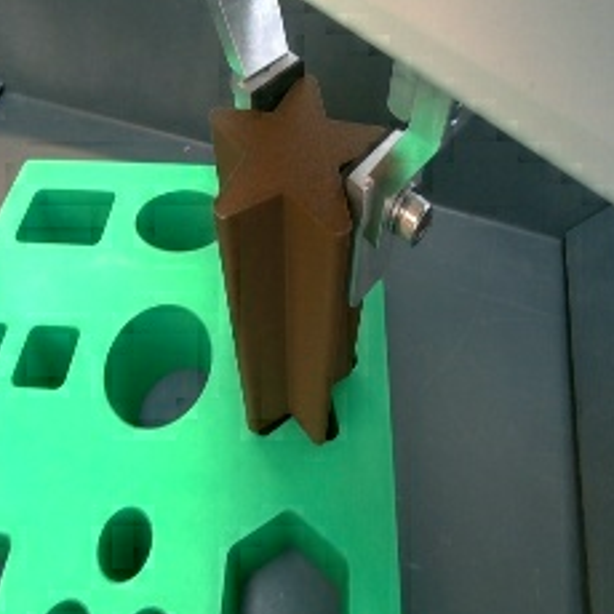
Prompt: I'd like the distance from the camera to pixel (x=361, y=209). Answer in millimetres.
Response: 112 mm.

Prompt: Who's closer to the camera, pixel (x=289, y=513) or pixel (x=529, y=417)?
Response: Pixel (x=289, y=513).

Prompt: So how far away from us is pixel (x=126, y=126) in this picture in millimetres?
Response: 364 mm.

Prompt: Find the distance between pixel (x=73, y=311) and the camera. Answer in millimetres.
Response: 215 mm.

